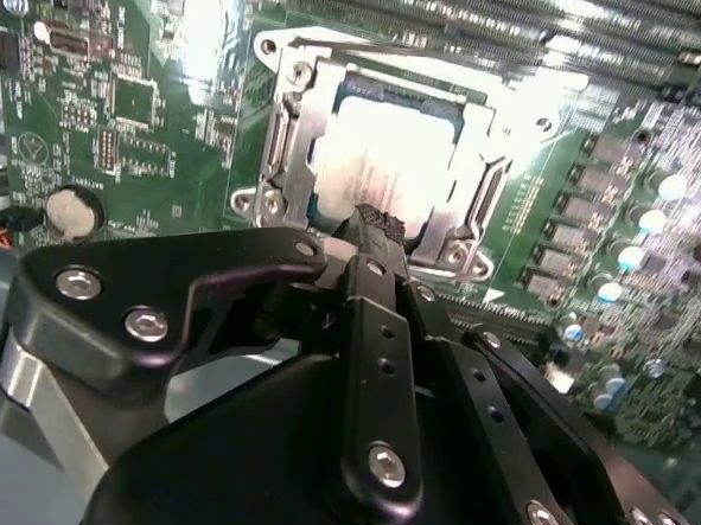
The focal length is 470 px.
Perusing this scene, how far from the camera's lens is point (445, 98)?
0.152 m

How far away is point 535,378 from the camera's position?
0.112 metres

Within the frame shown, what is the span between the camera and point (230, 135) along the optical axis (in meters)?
0.168

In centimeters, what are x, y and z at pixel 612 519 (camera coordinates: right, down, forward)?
(4.4, 4.3, 7.9)

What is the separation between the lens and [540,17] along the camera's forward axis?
142mm

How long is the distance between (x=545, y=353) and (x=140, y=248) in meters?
0.153

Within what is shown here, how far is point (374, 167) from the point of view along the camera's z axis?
0.524 ft

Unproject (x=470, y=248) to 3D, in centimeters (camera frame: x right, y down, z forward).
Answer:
(4.4, -0.5, 17.3)

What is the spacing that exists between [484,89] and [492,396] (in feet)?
0.339

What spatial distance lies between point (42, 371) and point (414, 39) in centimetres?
13.4

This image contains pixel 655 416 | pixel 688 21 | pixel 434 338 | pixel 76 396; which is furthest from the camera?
pixel 655 416

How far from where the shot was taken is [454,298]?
187mm

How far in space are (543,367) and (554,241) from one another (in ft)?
0.167

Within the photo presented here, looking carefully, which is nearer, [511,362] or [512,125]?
[511,362]

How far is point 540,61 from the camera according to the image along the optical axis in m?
0.147

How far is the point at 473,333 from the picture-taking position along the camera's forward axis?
120 mm

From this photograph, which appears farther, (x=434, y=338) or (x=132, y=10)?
(x=132, y=10)

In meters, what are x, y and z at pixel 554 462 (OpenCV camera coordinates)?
(0.042, 0.041, 0.097)

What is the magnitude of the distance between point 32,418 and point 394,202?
122mm

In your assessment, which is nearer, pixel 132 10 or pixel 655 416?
pixel 132 10

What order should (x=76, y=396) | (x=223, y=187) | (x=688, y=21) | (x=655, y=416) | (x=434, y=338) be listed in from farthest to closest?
(x=655, y=416) → (x=223, y=187) → (x=688, y=21) → (x=434, y=338) → (x=76, y=396)

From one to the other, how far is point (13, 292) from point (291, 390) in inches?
1.72

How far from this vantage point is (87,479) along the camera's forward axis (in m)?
0.062
